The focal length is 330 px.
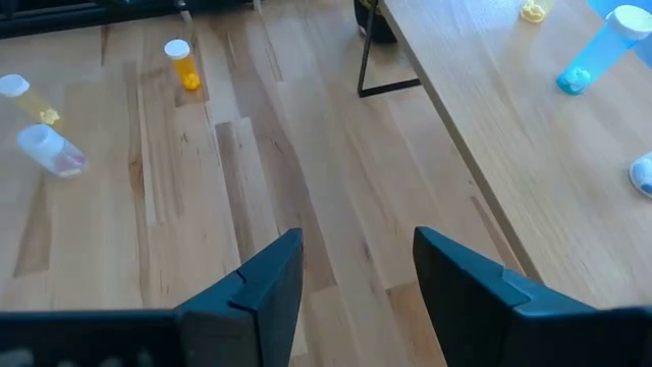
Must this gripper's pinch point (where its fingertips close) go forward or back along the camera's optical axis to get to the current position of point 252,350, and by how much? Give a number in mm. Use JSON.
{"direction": "back", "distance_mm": 53}

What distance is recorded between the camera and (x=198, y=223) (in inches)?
13.87

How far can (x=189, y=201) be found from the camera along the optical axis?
0.363m

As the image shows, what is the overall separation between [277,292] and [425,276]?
0.047m

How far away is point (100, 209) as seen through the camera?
1.157 feet

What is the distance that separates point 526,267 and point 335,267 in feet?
0.594

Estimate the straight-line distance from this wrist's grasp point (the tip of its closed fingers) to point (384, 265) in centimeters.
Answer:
24.7

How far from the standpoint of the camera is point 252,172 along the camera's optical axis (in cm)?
38.3

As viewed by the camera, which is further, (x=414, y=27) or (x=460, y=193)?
(x=460, y=193)

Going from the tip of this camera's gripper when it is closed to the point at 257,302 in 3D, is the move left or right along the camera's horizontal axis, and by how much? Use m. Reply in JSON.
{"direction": "left", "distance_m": 0.024}

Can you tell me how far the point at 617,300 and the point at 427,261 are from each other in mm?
182

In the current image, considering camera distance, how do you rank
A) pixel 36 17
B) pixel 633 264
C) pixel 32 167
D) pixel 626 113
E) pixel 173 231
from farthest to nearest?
pixel 36 17, pixel 32 167, pixel 173 231, pixel 626 113, pixel 633 264

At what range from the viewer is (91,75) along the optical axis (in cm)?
43.2

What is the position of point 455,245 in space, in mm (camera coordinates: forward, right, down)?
(90, 34, 17)

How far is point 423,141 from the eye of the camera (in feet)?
1.364

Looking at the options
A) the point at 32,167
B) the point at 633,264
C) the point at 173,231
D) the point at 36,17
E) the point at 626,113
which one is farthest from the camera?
the point at 36,17

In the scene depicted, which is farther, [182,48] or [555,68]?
[182,48]

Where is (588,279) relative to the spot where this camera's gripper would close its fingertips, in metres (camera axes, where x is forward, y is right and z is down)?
(0.091, 0.146, 0.040)

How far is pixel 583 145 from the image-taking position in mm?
245

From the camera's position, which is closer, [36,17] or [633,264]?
[633,264]

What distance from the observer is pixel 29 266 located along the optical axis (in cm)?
32.2

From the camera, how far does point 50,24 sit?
45.9 centimetres

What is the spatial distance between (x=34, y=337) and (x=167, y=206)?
35.6cm

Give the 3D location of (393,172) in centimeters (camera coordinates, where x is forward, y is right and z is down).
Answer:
(39.3, 7.2, -1.3)

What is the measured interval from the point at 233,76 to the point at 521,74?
0.342 meters

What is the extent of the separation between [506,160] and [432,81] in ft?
0.280

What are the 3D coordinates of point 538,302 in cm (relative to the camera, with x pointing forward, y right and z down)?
(6.0, 3.8, 2.2)
